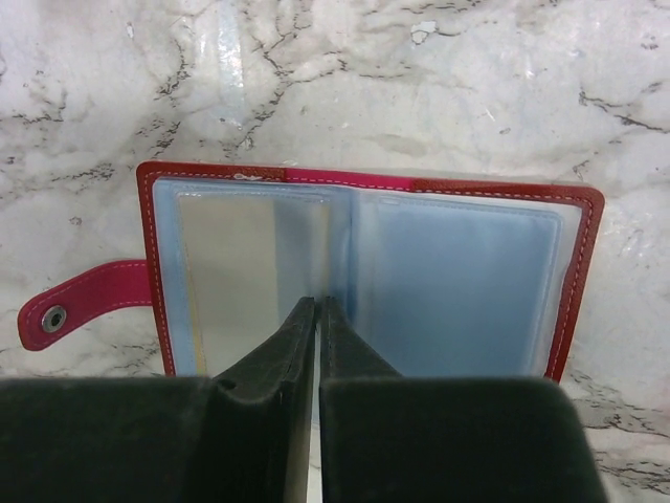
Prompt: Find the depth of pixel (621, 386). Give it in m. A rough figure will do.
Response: 0.14 m.

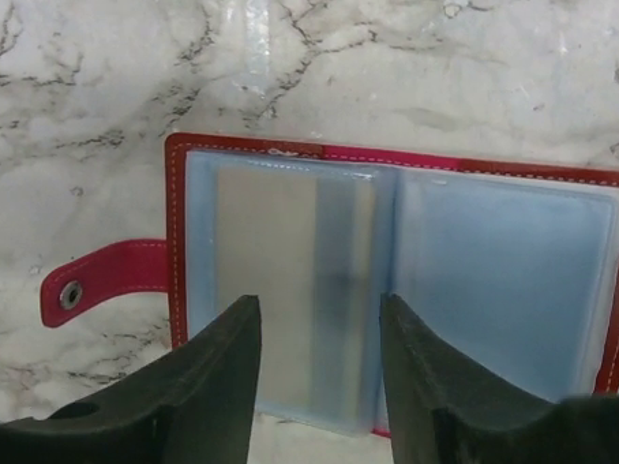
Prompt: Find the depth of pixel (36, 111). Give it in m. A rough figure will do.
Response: 0.21 m.

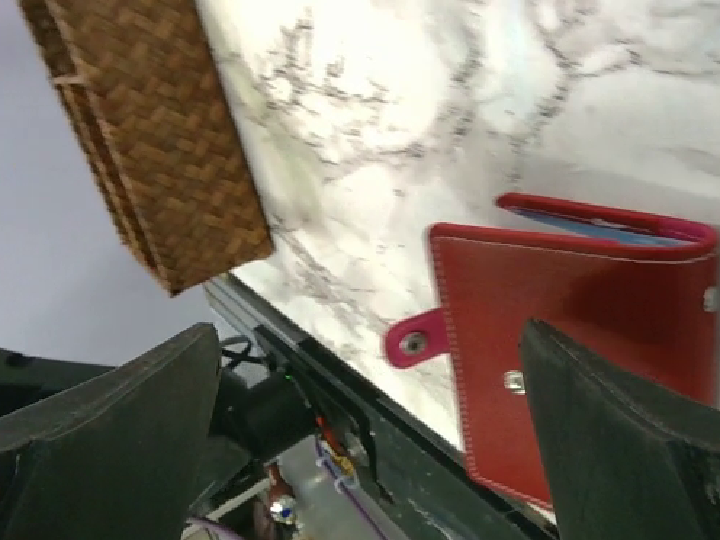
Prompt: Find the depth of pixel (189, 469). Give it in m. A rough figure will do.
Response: 0.13 m.

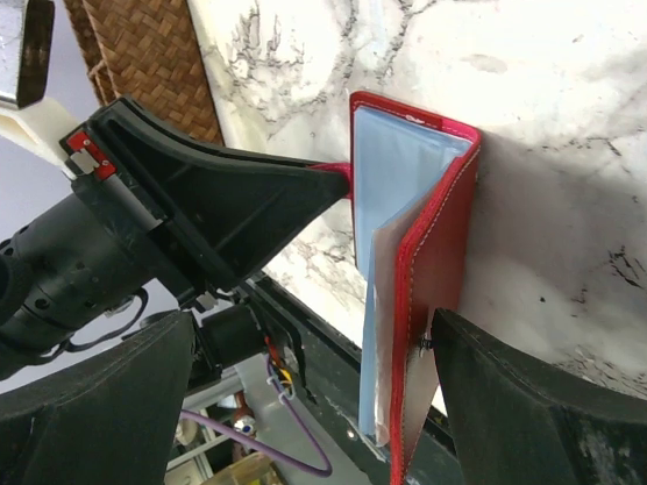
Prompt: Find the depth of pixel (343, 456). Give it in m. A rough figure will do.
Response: 0.44 m.

